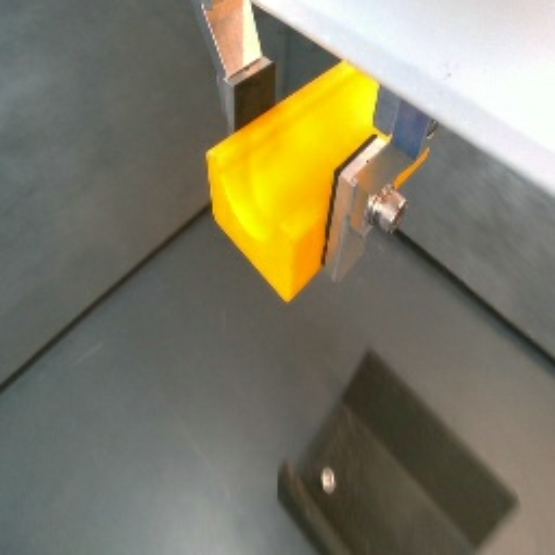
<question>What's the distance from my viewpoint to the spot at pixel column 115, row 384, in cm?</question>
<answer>29.0 centimeters.</answer>
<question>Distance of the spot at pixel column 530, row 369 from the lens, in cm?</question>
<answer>29.5 centimeters.</answer>
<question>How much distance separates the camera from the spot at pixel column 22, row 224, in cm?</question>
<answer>28.3 centimeters.</answer>
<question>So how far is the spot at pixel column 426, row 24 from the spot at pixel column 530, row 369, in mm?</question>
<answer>317 millimeters.</answer>
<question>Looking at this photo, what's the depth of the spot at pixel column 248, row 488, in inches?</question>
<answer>10.0 inches.</answer>
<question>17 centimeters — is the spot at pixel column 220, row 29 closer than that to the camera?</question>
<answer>Yes.</answer>
